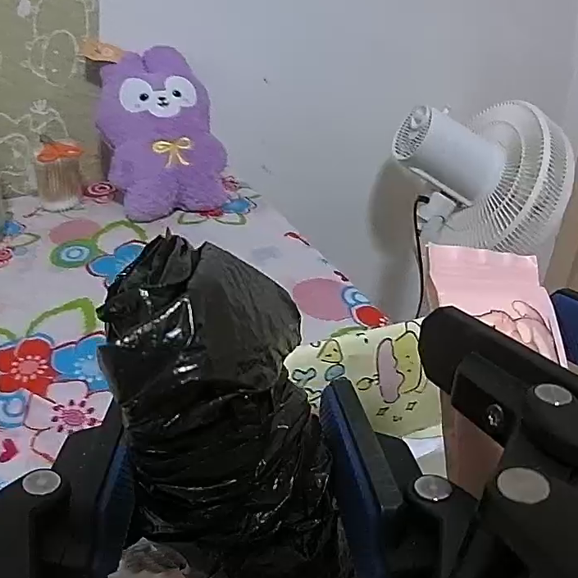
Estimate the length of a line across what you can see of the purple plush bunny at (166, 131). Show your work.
Actual size ≈ 11.7 cm
Edge pixels: (111, 145), (209, 121)
Size in the image = √((209 - 111)² + (145 - 121)²) = 101 px
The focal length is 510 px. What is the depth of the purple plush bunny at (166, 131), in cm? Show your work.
Distance from the camera = focal length × actual size / size in the image = 510 × 11.7 / 101 = 59.1 cm
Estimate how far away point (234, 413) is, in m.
0.078
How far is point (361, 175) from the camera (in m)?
0.837
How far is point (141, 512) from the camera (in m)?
0.089
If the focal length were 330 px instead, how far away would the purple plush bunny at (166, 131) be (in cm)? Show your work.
Distance from the camera = focal length × actual size / size in the image = 330 × 11.7 / 101 = 38.2 cm
